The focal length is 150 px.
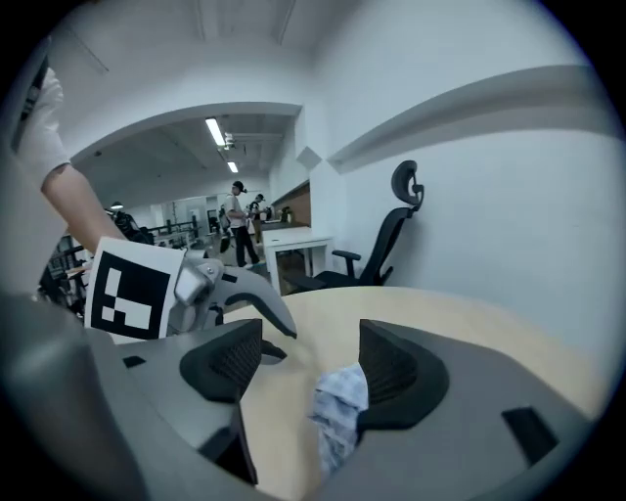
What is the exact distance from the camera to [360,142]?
908 millimetres

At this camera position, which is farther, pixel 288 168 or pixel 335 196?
pixel 288 168

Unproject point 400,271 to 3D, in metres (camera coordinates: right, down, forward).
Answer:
(0.576, 0.151, 0.861)

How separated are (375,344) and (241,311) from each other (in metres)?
0.367

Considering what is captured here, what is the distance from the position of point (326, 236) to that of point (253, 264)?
1.892 meters

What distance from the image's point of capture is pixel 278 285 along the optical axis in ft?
3.961

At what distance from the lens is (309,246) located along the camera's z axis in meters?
1.195

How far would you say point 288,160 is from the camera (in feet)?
9.073

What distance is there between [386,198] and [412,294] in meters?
0.744

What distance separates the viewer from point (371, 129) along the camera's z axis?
733 mm

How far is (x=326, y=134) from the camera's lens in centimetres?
121.7

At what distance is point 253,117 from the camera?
2.389m

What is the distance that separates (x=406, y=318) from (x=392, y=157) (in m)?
0.953

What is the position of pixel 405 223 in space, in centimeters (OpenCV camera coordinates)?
(57.0, -14.6, 79.8)

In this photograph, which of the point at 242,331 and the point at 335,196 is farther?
the point at 335,196

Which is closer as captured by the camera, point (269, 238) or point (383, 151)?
point (383, 151)

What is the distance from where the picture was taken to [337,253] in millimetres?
1148
